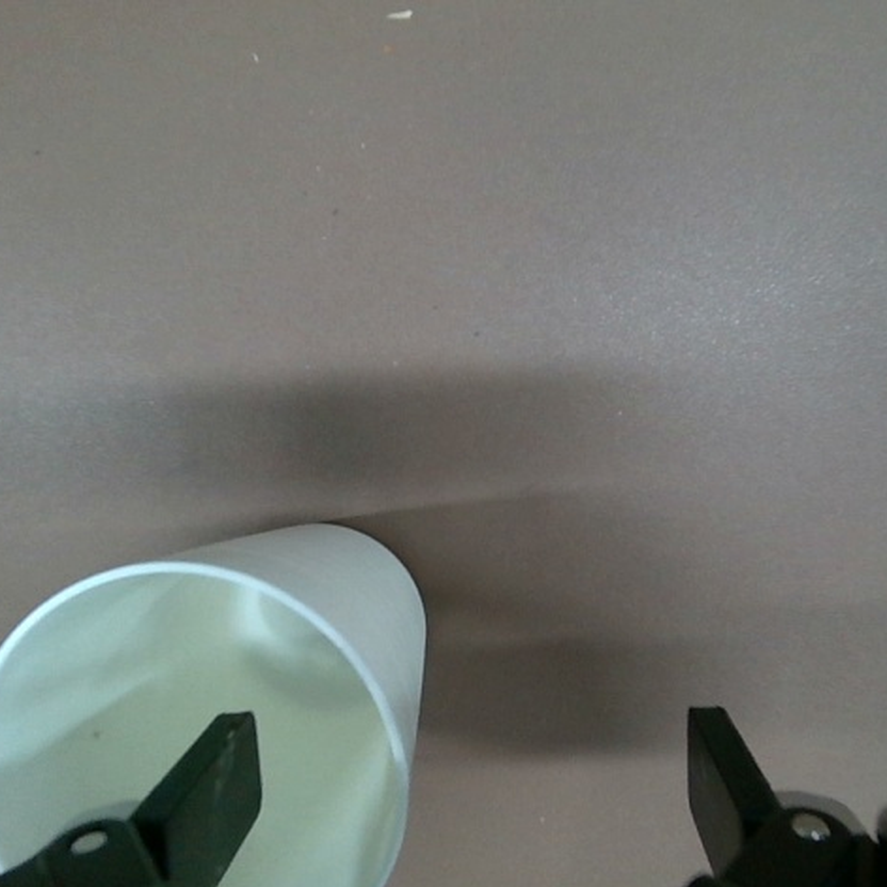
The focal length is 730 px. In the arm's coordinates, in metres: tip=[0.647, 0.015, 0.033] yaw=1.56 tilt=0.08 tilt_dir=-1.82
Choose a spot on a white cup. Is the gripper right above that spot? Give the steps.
White cup: at (166, 648)
Going straight down, the gripper lands at: (492, 653)
Error right in the image ~ -0.077 m
Error up in the image ~ 0.011 m
Image right, in the arm's axes = (cos(yaw), sin(yaw)) = (cos(1.56), sin(1.56)) = (0.011, 1.000)
Image up, in the arm's axes = (-sin(yaw), cos(yaw)) = (-1.000, 0.011)
Move = error right * image right + error up * image up = -0.077 * (0.011, 1.000) + 0.011 * (-1.000, 0.011) = (-0.012, -0.077) m
Target = tip + move = (0.647, 0.015) + (-0.012, -0.077) = (0.635, -0.062) m
Distance to move = sqrt((-0.012)**2 + (-0.077)**2) = 0.078 m
Lined up (within 0.02 m)? 0.078 >= 0.02, so no
